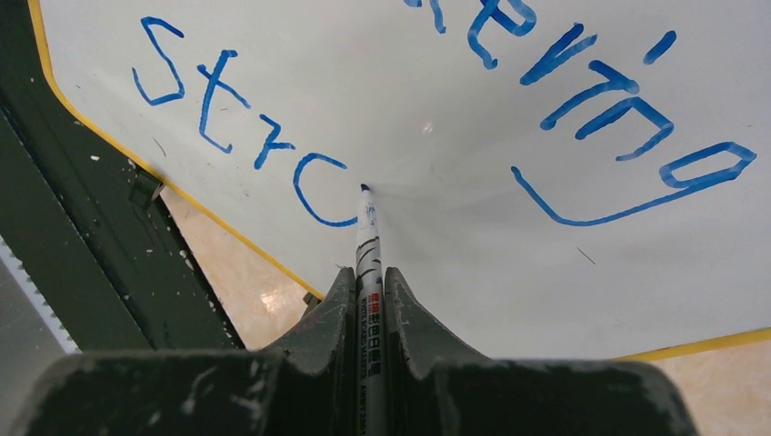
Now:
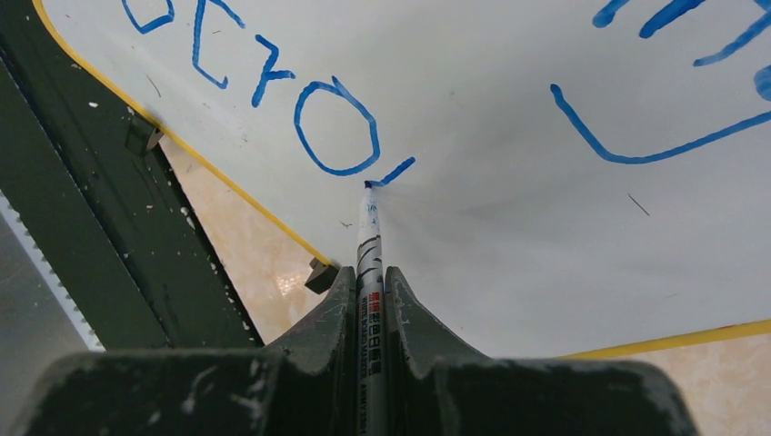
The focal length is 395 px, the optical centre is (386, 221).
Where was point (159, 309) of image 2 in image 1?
[160, 346]
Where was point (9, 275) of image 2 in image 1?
[9, 321]
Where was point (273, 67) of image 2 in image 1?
[275, 140]
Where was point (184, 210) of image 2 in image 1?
[182, 253]
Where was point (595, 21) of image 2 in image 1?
[541, 125]
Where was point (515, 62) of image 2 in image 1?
[482, 149]
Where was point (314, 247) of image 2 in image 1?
[308, 283]
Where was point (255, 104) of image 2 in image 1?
[257, 167]
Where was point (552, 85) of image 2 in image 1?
[512, 167]
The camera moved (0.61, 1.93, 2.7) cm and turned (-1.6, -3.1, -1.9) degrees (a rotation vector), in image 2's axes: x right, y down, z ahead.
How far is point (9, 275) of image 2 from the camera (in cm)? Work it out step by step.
In image 1: (9, 321)
Lens distortion: small
Without the rotation = (9, 321) rotated by (1.6, 3.1, 1.9) degrees = (47, 293)
Parallax in x = 47 - 9 = 38 px
Pixels from centre = 47 - 386 = -339 px
Depth = (focal length · move right - pixels from centre · move ahead) / parallax = (395 · 0.61 - (-339) · 2.7) / 38 = (240.95 - (-915.3)) / 38 = 1156.25 / 38 = 30.4 cm
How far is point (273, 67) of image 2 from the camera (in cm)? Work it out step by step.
In image 1: (275, 140)
Lens distortion: small
Without the rotation = (275, 140) rotated by (1.6, 3.1, 1.9) degrees = (300, 126)
Parallax in y = 126 - 67 = 59 px
Pixels from centre = 126 - 221 = -95 px
Depth = (focal length · move down - pixels from centre · move ahead) / parallax = (395 · 1.93 - (-95) · 2.7) / 59 = (762.35 - (-256.5)) / 59 = 1018.85 / 59 = 17.3 cm
